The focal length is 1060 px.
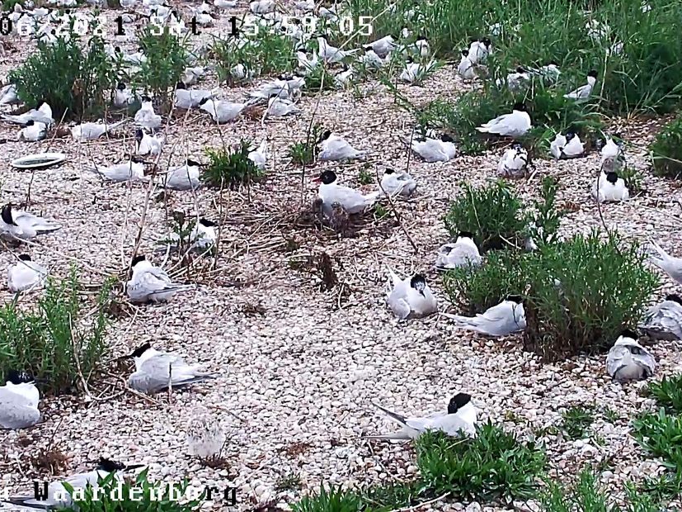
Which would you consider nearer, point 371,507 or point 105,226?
point 371,507

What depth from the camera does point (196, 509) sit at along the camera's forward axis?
102 inches

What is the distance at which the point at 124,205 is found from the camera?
16.5ft

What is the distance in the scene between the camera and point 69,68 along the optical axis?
252 inches

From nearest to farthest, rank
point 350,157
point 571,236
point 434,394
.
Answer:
point 434,394 < point 571,236 < point 350,157

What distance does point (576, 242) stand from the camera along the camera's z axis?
3.46 metres

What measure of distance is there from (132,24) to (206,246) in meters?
5.53

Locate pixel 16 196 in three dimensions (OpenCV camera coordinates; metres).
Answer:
(-1.57, -0.29, 5.15)

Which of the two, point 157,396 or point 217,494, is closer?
point 217,494

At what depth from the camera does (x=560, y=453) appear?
2812 millimetres

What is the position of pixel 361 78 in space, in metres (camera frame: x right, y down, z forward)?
(0.13, -1.16, 6.92)

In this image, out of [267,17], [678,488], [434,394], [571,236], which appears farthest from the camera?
[267,17]

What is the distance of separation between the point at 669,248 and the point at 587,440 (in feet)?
4.73

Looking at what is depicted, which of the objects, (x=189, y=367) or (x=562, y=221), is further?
(x=562, y=221)

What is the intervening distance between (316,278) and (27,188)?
6.20 feet

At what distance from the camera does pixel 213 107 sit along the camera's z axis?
6192 millimetres

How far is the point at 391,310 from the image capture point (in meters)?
3.80

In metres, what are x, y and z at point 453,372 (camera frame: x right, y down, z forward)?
(0.35, 0.37, 3.32)

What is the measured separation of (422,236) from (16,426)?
1975 millimetres

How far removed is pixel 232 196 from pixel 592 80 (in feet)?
6.79

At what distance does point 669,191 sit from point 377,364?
6.36 feet

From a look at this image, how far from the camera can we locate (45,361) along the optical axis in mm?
3239

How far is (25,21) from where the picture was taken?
30.9 feet
